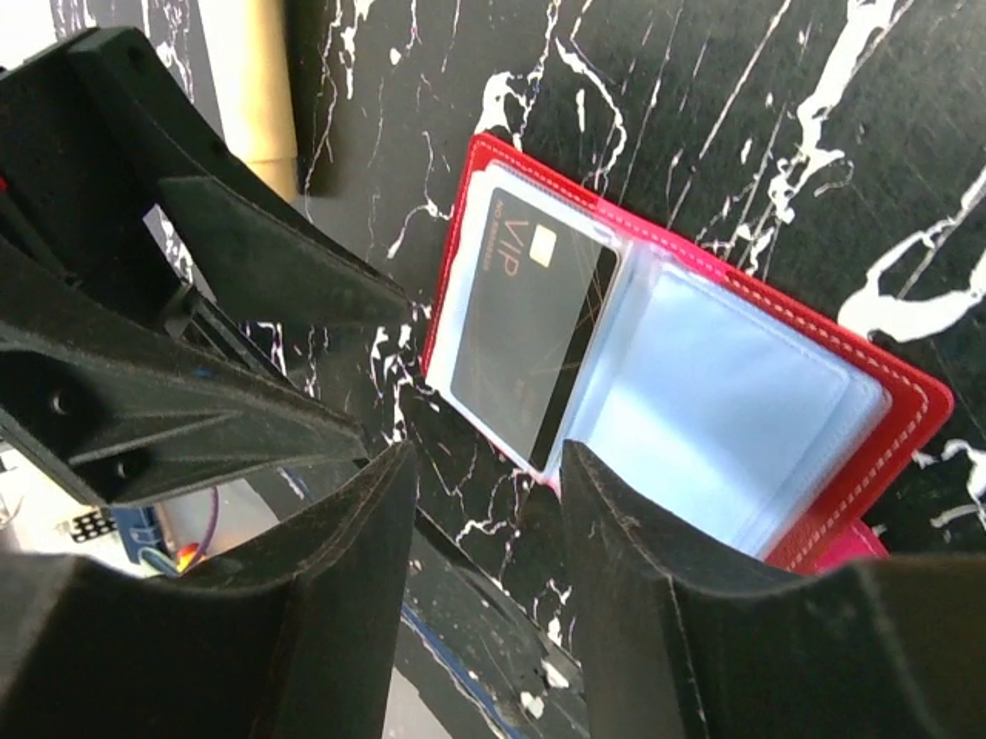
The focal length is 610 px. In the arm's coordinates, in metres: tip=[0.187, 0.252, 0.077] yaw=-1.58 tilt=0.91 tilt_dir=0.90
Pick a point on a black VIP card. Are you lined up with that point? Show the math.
Black VIP card: at (543, 280)
Going straight down, the gripper lands at: (611, 399)
Gap right in the image ≈ -0.028 m
Gap up in the image ≈ 0.032 m
Image right, in the arm's axes = (cos(yaw), sin(yaw)) = (cos(-1.58), sin(-1.58)) = (-0.009, -1.000)
Image up, in the arm's axes = (-sin(yaw), cos(yaw)) = (1.000, -0.009)
Move = gap right · image right + gap up · image up = -0.028 · (-0.009, -1.000) + 0.032 · (1.000, -0.009) = (0.032, 0.028) m
Goal = tip + move = (0.187, 0.252) + (0.032, 0.028) = (0.219, 0.280) m
Distance to move = √(0.032² + 0.028²) = 0.043 m
Lined up (within 0.02 m)? 0.043 ≥ 0.02, so no
